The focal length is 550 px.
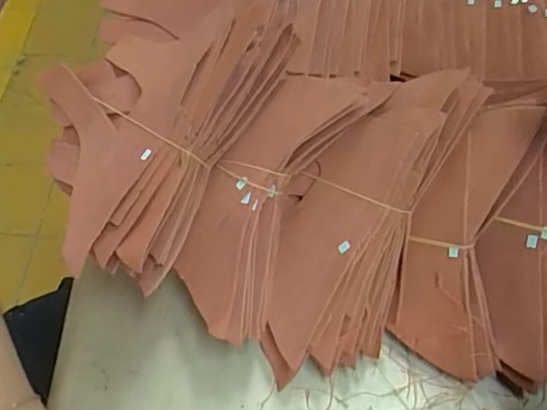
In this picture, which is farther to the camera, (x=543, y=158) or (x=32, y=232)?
(x=32, y=232)

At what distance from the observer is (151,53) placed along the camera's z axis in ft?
1.34

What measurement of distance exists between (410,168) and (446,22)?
226 mm

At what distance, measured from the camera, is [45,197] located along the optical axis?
131.7cm

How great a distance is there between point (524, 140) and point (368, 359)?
0.18 m

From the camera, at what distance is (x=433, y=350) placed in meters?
0.37

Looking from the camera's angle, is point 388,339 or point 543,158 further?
point 388,339

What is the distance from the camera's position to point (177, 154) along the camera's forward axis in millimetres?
338

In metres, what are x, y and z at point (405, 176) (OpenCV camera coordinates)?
(0.080, -0.018, 0.335)

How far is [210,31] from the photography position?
35.0 centimetres

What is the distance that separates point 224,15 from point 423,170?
159mm

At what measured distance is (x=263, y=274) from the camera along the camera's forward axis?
34.0 centimetres

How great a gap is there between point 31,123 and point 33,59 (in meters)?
0.22

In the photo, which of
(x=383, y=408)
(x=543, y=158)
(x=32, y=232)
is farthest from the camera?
(x=32, y=232)

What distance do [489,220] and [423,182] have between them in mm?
50

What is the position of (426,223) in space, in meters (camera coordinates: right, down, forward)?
(0.099, 0.012, 0.357)

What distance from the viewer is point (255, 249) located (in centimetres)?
33.9

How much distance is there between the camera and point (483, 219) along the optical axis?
35.0 cm

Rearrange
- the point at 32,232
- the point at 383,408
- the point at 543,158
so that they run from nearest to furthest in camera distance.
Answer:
1. the point at 543,158
2. the point at 383,408
3. the point at 32,232

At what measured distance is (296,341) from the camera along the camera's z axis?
351 mm

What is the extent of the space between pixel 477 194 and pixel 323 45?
23.0 centimetres

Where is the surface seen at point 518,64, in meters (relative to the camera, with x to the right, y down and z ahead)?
(0.217, -0.124, 0.487)

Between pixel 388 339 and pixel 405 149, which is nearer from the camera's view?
pixel 405 149
